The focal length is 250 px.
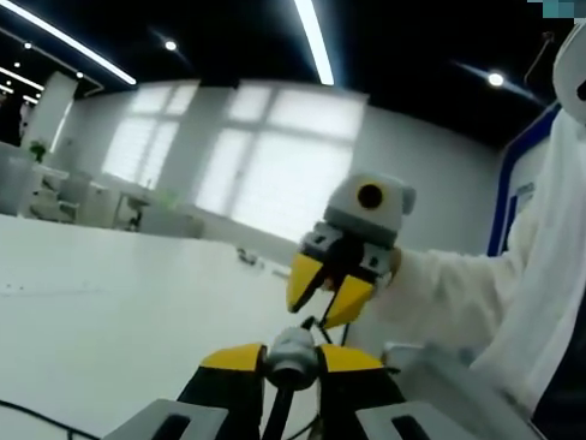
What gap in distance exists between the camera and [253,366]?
83 millimetres

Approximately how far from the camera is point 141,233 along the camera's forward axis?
1.27 metres

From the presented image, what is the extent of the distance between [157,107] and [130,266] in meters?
3.35

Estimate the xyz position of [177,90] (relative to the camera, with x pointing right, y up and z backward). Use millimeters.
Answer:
(-1678, 1904, -3089)

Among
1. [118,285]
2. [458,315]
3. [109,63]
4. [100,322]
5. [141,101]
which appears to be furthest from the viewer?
[141,101]

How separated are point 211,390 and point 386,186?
222 mm

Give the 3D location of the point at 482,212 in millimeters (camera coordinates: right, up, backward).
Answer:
(1938, 100, -2077)

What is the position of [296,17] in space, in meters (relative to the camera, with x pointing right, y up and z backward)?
(0.036, 1.929, -1.850)

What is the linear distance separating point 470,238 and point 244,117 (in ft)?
9.15

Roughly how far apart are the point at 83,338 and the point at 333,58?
289.0 cm

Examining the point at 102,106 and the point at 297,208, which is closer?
the point at 297,208

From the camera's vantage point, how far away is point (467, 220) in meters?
2.11

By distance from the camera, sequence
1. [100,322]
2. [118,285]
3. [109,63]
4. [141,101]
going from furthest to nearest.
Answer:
[141,101], [109,63], [118,285], [100,322]

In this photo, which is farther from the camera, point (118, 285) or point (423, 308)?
point (118, 285)

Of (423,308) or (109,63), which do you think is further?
(109,63)

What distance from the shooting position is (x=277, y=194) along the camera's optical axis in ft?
8.43

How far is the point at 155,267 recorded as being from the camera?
841 millimetres

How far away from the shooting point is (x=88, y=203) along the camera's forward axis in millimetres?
2295

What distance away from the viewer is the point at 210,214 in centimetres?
270.8

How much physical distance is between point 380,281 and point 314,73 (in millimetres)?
2973

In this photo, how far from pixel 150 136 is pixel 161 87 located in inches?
35.23

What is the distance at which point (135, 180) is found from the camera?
10.013 feet

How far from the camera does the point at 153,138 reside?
120.59 inches
